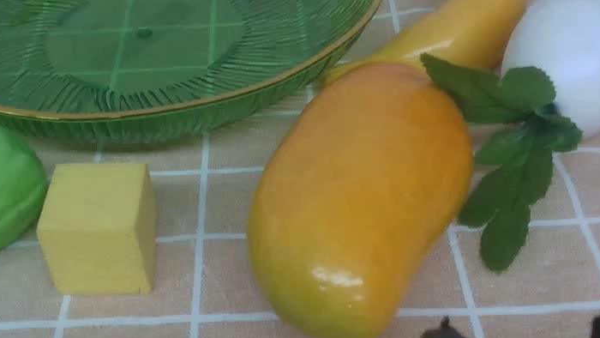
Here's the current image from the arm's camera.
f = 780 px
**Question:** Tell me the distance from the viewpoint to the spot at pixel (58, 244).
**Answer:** Close to 0.260 meters.

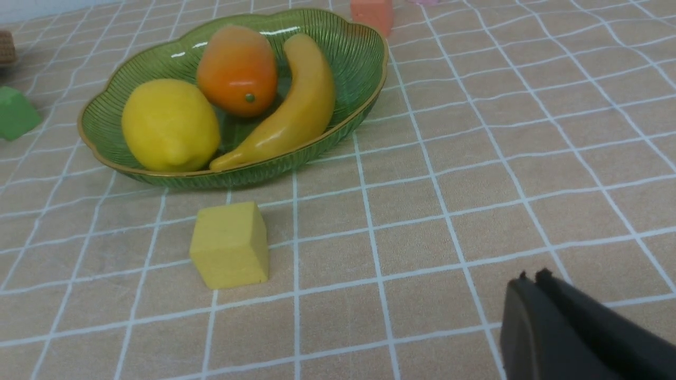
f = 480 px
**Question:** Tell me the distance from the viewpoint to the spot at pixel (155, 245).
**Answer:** Close to 0.316 meters.

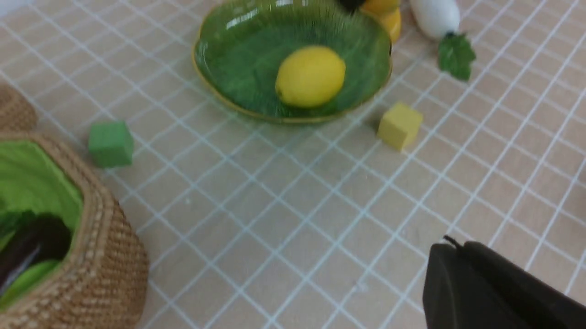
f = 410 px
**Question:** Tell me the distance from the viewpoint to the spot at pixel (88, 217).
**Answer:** Close to 0.285 meters.

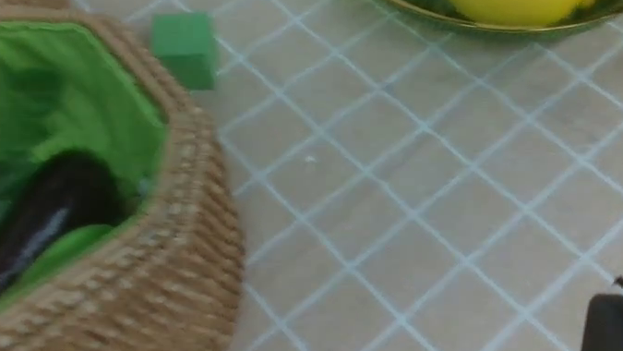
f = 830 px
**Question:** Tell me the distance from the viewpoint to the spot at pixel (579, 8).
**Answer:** Close to 0.517 meters.

